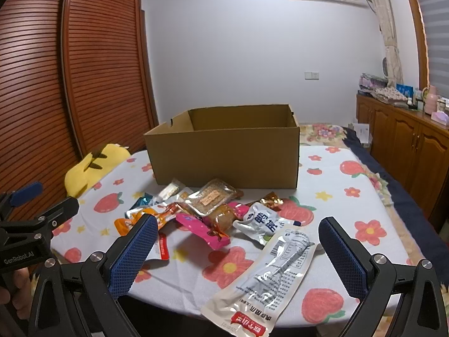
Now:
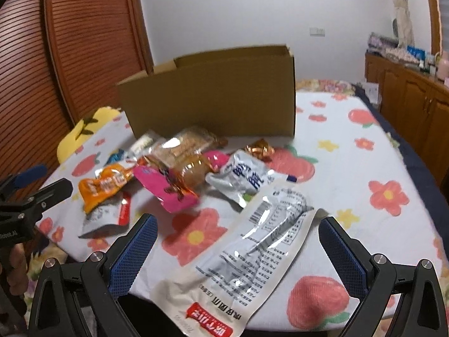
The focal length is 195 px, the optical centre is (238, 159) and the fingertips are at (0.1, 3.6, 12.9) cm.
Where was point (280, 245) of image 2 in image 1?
[293, 269]
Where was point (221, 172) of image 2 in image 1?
[244, 219]
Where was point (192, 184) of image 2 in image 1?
[224, 228]
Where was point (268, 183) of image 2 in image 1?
[280, 227]
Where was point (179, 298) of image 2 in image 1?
[224, 310]
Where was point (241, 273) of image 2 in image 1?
[269, 288]
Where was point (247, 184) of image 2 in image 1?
[266, 228]
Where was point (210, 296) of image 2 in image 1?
[248, 306]
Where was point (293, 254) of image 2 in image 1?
[302, 274]
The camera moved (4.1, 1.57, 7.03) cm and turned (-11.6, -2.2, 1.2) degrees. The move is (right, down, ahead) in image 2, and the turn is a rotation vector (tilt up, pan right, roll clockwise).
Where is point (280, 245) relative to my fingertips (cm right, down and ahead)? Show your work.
Match in image 1: (293, 269)
Lens distortion: too large to triangulate
Depth: about 14.2 cm
Right of the camera: about 3.3 cm
Down from the camera: about 6.8 cm
From the fingertips = (right, down, depth) - fingertips = (3.3, 6.8, 14.2) - (0.1, 3.6, 12.9) = (3.2, 3.2, 1.3) cm
Between the fingers? no
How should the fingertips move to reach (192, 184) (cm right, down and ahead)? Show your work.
Match in image 1: (224, 228)
Lens distortion: small
Corrected for the turn = (224, 228) rotated by (11.6, 2.2, -1.2) degrees = (233, 186)
Shift in x = 233 - 192 = 41 px
Pixels from centre = 233 - 238 = -5 px
Depth = (focal length * move right - pixels from centre * move ahead) / shift = (195 * 4.1 - (-5) * 7.03) / 41 = (799.5 - (-35.15)) / 41 = 834.65 / 41 = 20.4 cm
Right of the camera = (x - centre x) * depth / focal length = (192 - 238) * 20.4 / 195 = -4.8 cm
Down from the camera = (y - centre y) * depth / focal length = (184 - 159) * 20.4 / 195 = 2.6 cm
From the fingertips = (right, down, depth) - fingertips = (-4.8, 2.6, 20.4) - (0.1, 3.6, 12.9) = (-4.9, -1.0, 7.5) cm
Between the fingers? no
